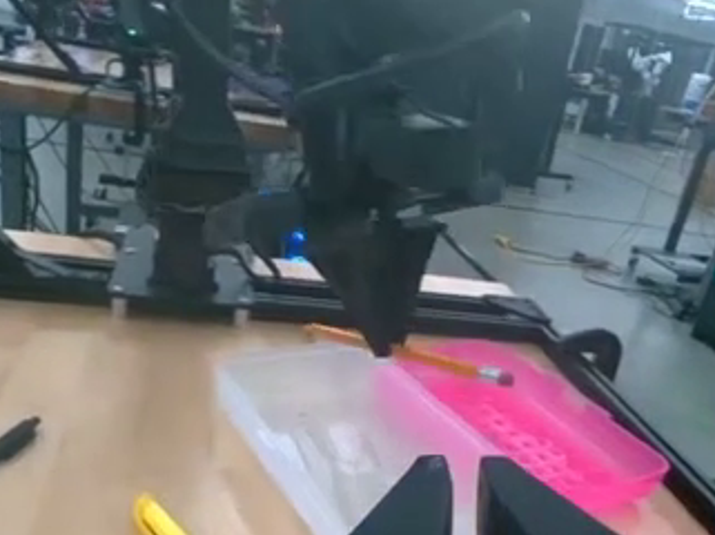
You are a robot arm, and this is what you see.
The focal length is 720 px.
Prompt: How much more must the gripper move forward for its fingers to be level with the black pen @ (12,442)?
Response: 0.293 m.

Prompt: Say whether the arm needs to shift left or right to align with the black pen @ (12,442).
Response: Easy: left.

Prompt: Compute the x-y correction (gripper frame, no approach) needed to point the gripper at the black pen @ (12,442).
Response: It's 0.244 m to the left and 0.137 m down in the gripper's frame.

